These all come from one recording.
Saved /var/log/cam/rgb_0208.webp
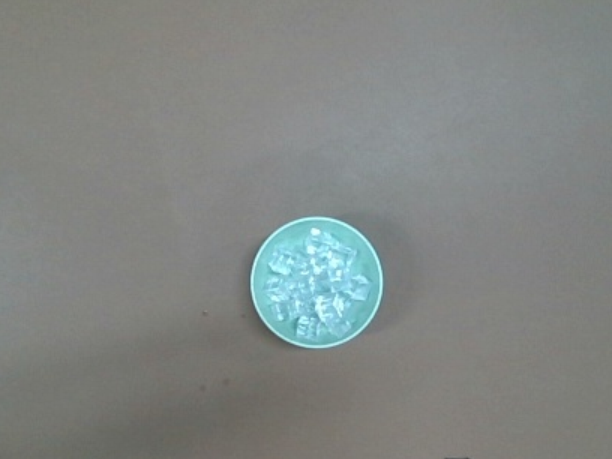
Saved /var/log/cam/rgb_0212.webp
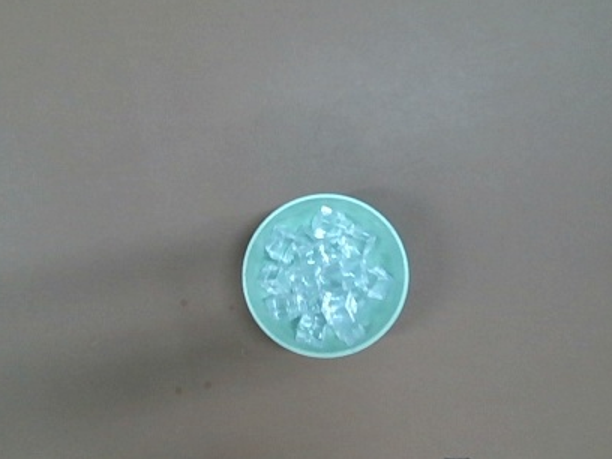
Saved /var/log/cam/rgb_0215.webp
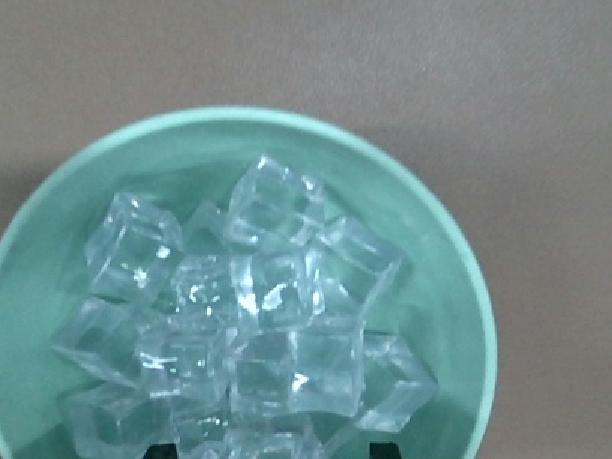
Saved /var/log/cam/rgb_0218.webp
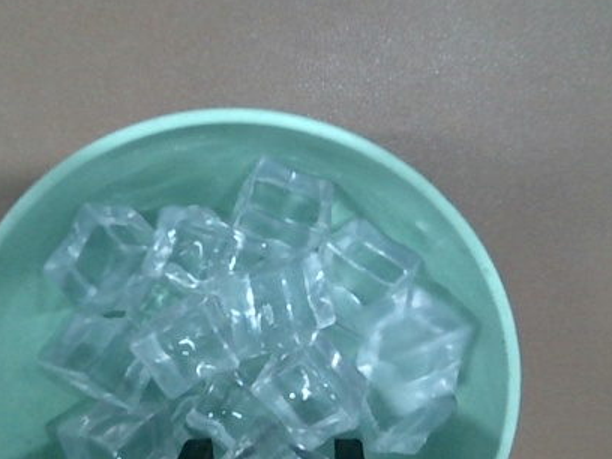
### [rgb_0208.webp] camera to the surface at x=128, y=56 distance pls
63.5 cm, roughly.

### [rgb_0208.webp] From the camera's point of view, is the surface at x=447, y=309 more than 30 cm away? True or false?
true

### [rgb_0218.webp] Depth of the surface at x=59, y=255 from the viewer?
Around 14.9 cm.

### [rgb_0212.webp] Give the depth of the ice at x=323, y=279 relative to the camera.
Approximately 48.5 cm.

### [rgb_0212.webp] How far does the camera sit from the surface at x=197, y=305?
I'd say 52.2 cm.

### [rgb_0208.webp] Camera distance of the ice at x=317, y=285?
It's about 60.6 cm away.

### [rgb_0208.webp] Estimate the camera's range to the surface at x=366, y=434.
Roughly 64.1 cm from the viewpoint.

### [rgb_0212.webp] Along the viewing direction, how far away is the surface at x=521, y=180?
50.7 cm from the camera.

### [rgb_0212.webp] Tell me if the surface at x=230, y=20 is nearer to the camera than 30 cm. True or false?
false

